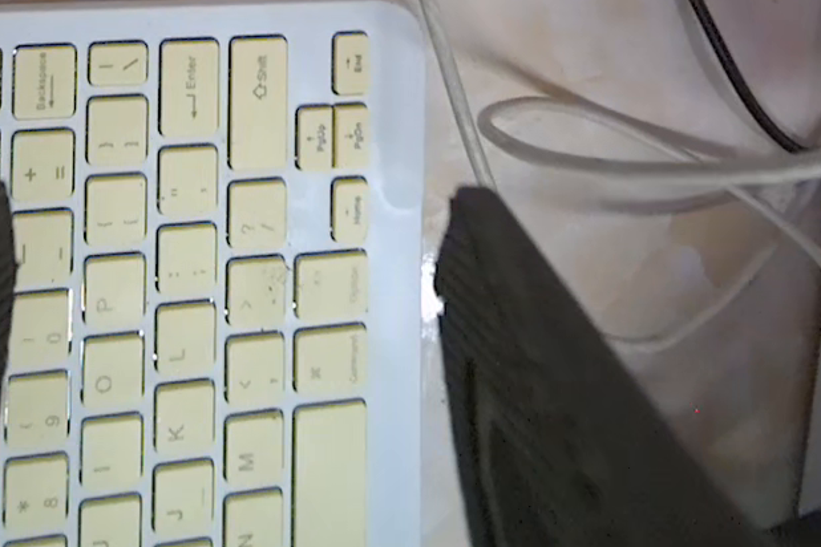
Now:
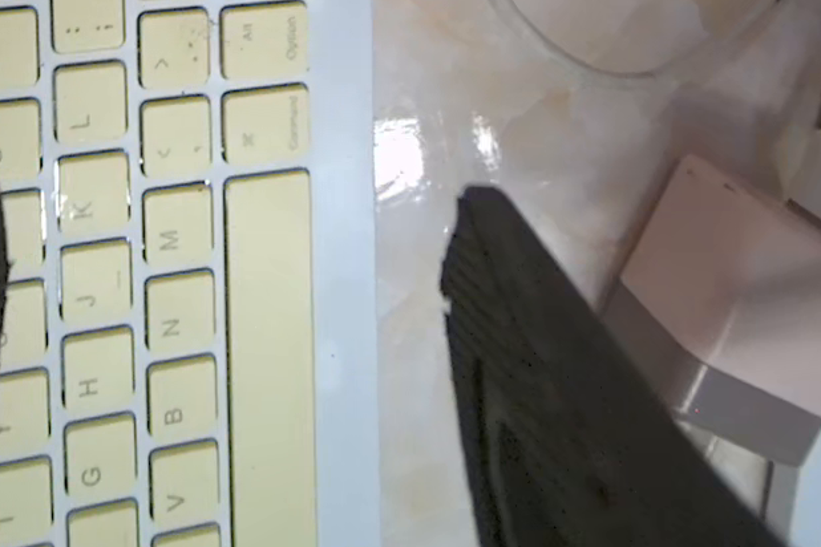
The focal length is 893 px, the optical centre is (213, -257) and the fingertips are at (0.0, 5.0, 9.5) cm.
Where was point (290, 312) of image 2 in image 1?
[347, 529]
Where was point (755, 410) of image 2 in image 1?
out of view
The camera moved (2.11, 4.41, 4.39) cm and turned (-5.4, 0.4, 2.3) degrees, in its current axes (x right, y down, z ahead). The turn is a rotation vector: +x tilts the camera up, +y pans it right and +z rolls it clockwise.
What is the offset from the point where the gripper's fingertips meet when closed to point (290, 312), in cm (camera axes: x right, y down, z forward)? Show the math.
Same point in image 1: (347, 529)
Lens distortion: small, but non-square pixels can throw off triangulation
Depth by eye ≈ 18.9 cm
Right of the camera ≈ 1.6 cm
Down from the camera ≈ 11.3 cm
From the fingertips = (right, down, depth) - fingertips = (1.6, 11.3, 18.9) - (0.0, 5.0, 9.5) = (1.6, 6.3, 9.4) cm
Between the fingers? no
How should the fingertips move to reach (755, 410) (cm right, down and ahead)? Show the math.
Same point in image 1: out of view, so can't triangulate
Depth by eye ≈ 18.7 cm
Right of the camera ≈ 11.4 cm
Down from the camera ≈ 13.2 cm
From the fingertips = (right, down, depth) - fingertips = (11.4, 13.2, 18.7) - (0.0, 5.0, 9.5) = (11.4, 8.2, 9.2) cm
Between the fingers? no
